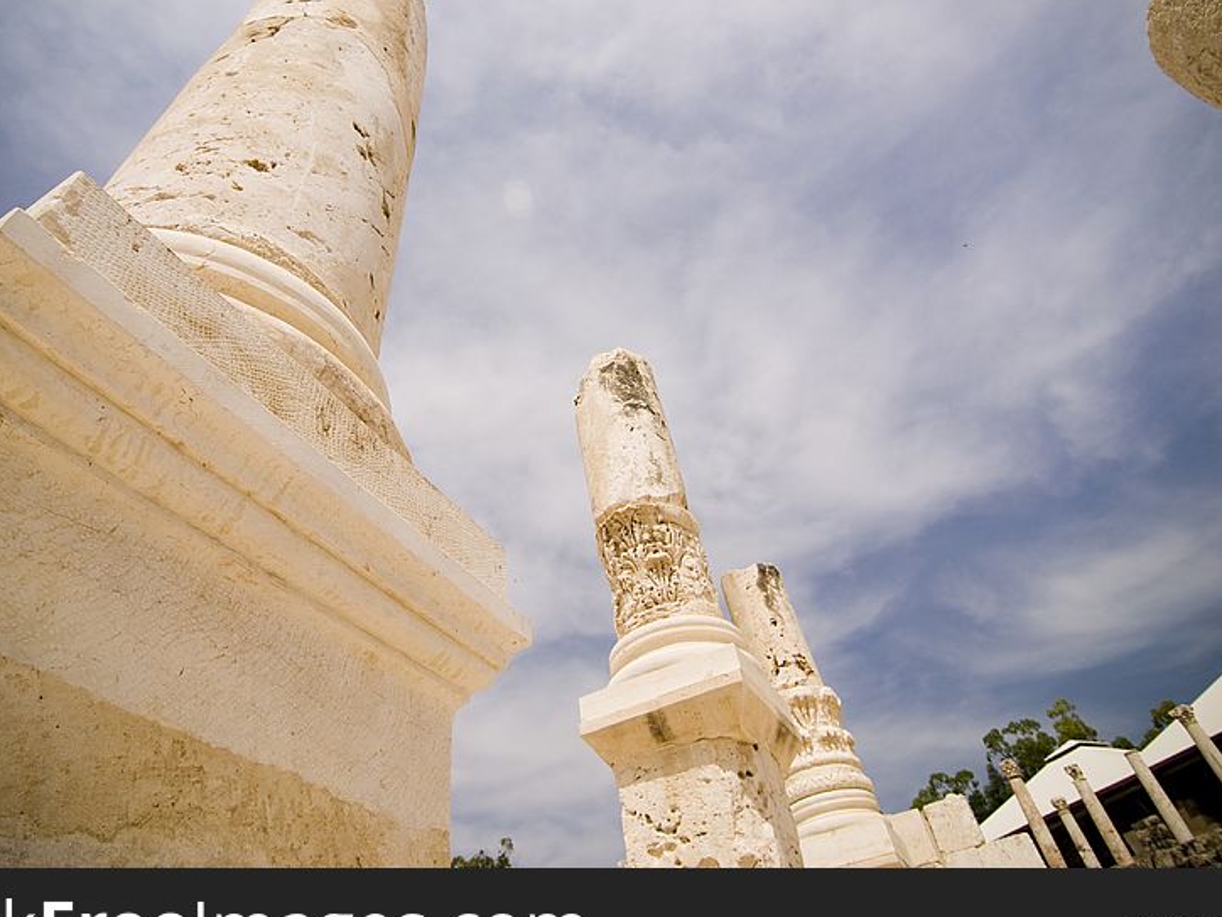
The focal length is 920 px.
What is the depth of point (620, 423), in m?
6.61
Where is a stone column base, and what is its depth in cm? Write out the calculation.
Location: (697, 762)
Edges: (648, 672), (755, 865)
Span in pixels = √((755 − 648)² + (865 − 672)²) = 221 px
Real span ≈ 114.1 cm
Depth = focal length × real span ÷ span in pixels = 920 × 114.1 ÷ 221 = 475.0 cm
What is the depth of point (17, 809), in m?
1.80
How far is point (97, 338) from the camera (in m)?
2.04
